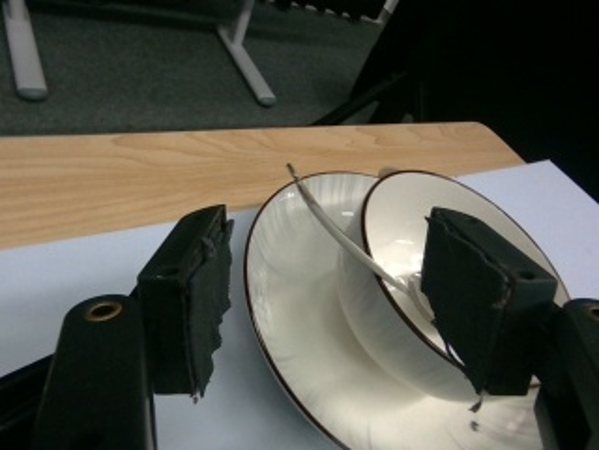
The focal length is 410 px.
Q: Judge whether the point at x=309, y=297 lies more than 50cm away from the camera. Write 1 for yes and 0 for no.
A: 0
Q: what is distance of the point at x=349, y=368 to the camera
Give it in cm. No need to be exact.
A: 20cm
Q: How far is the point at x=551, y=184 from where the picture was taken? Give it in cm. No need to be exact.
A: 46cm
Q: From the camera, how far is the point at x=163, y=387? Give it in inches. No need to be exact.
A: 3in
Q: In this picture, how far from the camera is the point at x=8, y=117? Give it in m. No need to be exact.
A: 1.06m
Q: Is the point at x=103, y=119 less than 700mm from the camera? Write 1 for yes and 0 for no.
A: 0
